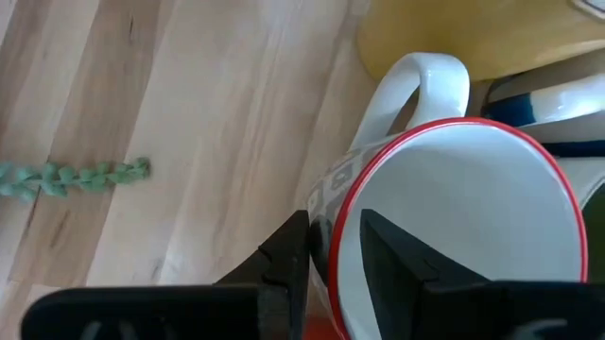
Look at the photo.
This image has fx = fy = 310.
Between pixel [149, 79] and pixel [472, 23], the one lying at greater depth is pixel [149, 79].
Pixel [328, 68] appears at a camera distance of 23.6 cm.
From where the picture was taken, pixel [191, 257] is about 21.4 cm away.
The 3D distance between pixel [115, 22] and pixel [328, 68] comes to 15.1 cm.
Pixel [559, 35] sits 9.6 cm from the camera.
